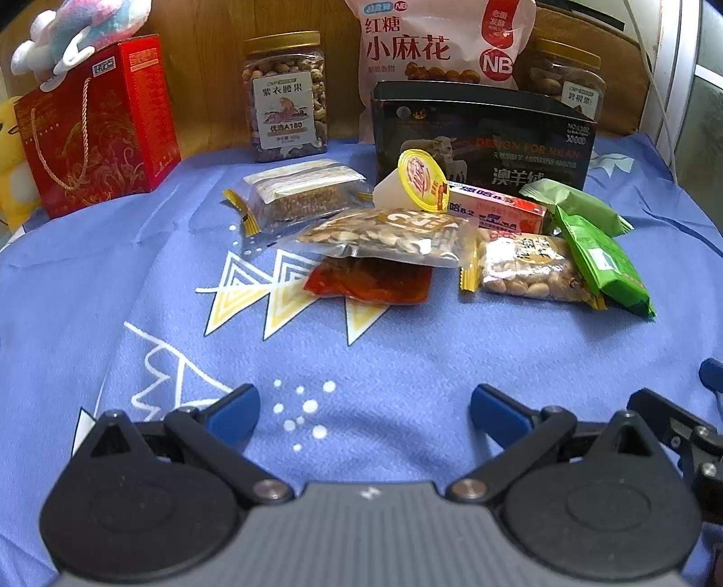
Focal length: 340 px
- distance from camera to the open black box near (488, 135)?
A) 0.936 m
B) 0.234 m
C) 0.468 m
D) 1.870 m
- B
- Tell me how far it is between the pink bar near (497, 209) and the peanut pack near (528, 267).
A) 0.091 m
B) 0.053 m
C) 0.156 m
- B
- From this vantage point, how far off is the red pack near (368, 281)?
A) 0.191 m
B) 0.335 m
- A
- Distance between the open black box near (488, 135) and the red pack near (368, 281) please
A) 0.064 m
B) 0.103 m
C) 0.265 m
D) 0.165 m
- D
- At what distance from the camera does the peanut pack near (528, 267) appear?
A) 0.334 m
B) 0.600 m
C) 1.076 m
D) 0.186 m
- D
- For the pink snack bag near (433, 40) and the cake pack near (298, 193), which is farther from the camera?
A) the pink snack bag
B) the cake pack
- A
